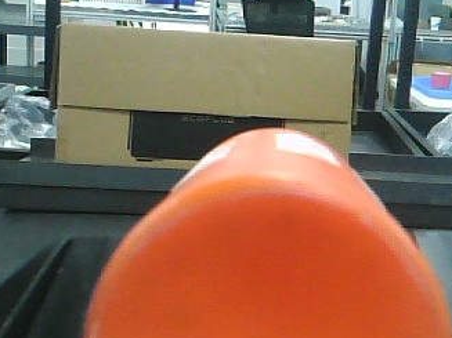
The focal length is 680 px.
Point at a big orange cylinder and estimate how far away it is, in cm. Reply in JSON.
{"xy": [268, 311], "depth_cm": 8.0}
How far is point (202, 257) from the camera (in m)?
0.08
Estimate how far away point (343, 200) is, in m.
0.08
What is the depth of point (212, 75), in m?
1.02
